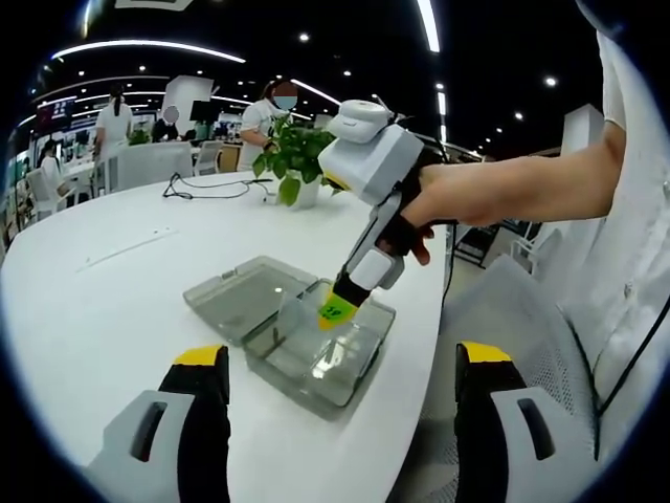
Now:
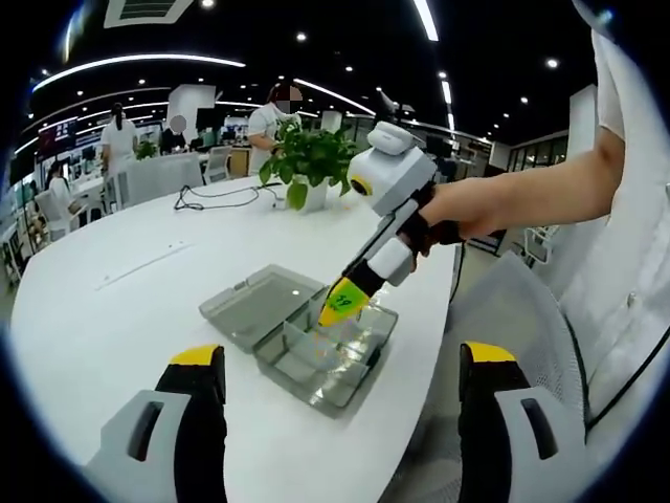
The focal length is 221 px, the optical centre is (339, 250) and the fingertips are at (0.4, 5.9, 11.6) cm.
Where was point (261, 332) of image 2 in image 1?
[250, 324]
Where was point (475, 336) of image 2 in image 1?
[470, 338]
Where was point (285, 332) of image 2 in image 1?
[276, 326]
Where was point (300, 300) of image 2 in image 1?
[294, 292]
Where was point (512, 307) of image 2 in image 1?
[507, 308]
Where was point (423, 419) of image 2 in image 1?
[421, 422]
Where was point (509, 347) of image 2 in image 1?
[504, 348]
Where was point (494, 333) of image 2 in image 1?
[489, 335]
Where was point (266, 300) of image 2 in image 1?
[256, 291]
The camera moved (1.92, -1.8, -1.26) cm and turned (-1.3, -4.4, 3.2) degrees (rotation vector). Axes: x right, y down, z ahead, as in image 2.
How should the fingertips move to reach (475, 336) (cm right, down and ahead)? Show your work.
In image 1: (470, 338)
Lens distortion: large, but it has little effect on this depth
Corrected for the turn = (470, 338) rotated by (1.3, 4.4, -3.2) degrees = (498, 328)
Disparity in x = 498 − 475 = 23 px
Pixels from centre = 498 − 339 = 159 px
Depth = (focal length × move right − pixels from centre × move ahead) / disparity = (221 × 1.92 − 159 × (-1.26)) / 23 = (424.32 − (-200.34)) / 23 = 624.66 / 23 = 27.2 cm
Right of the camera ≈ 20.8 cm
Down from the camera ≈ 13.2 cm
Offset = (right, down, depth) − fingertips = (20.8, 13.2, 27.2) − (0.4, 5.9, 11.6) = (20.4, 7.3, 15.6) cm
Would closing now pinch that exact spot? no
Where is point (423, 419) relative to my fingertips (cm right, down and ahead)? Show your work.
In image 1: (421, 422)
Lens distortion: too large to triangulate
Estimated depth ≈ 19.3 cm
Right of the camera ≈ 10.0 cm
Down from the camera ≈ 20.3 cm
Offset = (right, down, depth) − fingertips = (10.0, 20.3, 19.3) − (0.4, 5.9, 11.6) = (9.6, 14.4, 7.7) cm
Would closing now pinch that exact spot? no
